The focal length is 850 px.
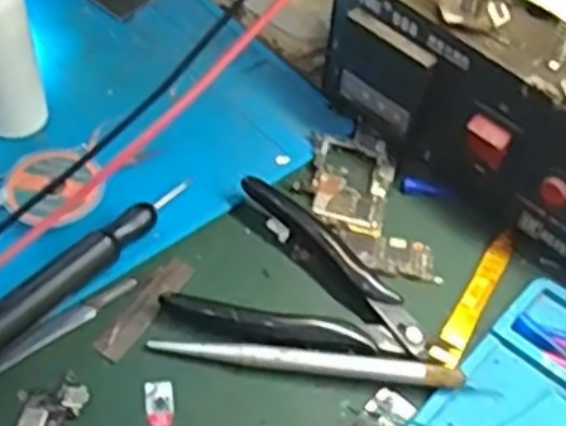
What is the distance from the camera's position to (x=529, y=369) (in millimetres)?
352

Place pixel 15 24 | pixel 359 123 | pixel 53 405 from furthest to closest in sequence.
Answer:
pixel 359 123 > pixel 15 24 > pixel 53 405

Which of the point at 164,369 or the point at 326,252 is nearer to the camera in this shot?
the point at 164,369

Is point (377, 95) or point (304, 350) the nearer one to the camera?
point (304, 350)

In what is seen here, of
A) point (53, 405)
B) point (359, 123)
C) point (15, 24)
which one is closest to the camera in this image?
point (53, 405)

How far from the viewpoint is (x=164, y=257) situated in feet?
1.249

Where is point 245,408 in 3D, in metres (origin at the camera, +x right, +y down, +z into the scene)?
(-0.015, 0.079, 0.337)

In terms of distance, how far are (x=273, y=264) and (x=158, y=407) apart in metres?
0.085

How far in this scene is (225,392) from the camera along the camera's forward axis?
342mm

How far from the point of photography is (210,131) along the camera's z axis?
1.410 feet

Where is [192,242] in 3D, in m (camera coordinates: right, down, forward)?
(-0.041, 0.013, 0.388)

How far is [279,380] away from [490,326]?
9.4 centimetres

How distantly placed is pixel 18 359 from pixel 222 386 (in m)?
0.084

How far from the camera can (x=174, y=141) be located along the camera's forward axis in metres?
0.415

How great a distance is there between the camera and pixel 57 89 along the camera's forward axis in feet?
1.412

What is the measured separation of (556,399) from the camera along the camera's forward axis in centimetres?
34.4

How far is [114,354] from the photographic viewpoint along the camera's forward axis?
1.145ft

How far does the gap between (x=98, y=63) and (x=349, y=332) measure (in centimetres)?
20.1

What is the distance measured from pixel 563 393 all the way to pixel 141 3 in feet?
0.996

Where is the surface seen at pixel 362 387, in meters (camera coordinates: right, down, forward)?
(0.032, 0.071, 0.343)

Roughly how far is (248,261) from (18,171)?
0.371ft

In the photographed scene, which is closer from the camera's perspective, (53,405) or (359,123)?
(53,405)

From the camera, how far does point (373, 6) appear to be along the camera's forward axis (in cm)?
38.0
